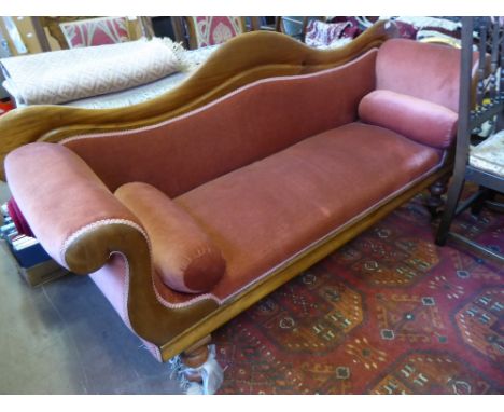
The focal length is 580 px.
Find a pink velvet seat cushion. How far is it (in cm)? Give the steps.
Pixel: (299, 196)
Edge pixels: (162, 291), (416, 142)
Size in pixels = sqrt((416 - 162)^2 + (291 - 142)^2) = 294 px
True size: about 127.0 cm
Distance from the camera = focal length * true size / size in pixels = 580 * 127.0 / 294 = 250.5 cm
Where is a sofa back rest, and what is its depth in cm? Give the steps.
Pixel: (229, 129)
Edge pixels: (96, 173), (374, 82)
Size in pixels = sqrt((374 - 96)^2 + (173 - 82)^2) = 293 px
True size: about 132.9 cm
Distance from the camera = focal length * true size / size in pixels = 580 * 132.9 / 293 = 263.1 cm
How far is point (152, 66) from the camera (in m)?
2.481
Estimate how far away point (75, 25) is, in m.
3.337
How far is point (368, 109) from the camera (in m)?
3.001
